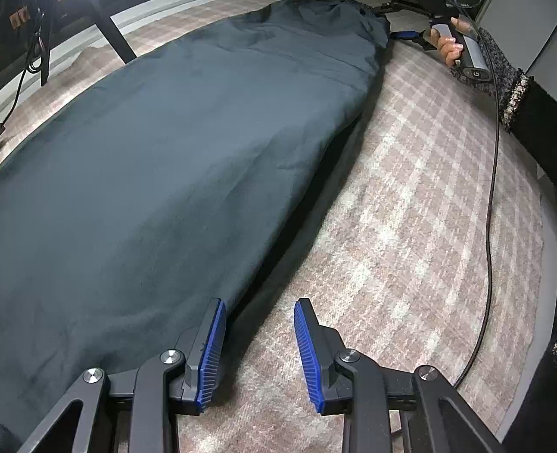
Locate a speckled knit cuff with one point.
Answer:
(510,86)

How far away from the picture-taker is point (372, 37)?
319 mm

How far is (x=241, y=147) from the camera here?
0.18 meters

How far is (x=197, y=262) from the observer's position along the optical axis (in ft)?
0.48

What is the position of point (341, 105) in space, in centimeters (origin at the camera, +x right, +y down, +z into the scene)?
(5.9, -11.0, 21.8)

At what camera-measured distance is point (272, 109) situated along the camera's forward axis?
0.21 metres

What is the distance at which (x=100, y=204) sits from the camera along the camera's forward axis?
0.15m

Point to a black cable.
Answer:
(489, 209)

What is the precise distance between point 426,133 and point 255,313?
0.26 metres

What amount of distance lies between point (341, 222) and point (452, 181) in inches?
5.90

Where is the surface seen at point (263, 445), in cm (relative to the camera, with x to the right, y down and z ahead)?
(-0.7, 13.3, 12.1)

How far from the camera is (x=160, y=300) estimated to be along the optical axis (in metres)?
0.14

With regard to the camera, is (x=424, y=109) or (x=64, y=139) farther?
(x=424, y=109)

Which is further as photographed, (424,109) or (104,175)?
(424,109)

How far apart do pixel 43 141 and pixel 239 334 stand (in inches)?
9.87

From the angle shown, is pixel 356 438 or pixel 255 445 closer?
pixel 356 438

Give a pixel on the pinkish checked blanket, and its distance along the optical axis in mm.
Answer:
(415, 220), 200 mm

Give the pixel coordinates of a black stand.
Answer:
(92, 0)

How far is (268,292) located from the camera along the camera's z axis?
16.0 cm

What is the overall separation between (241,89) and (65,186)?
0.18 meters

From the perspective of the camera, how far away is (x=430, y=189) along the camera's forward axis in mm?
218
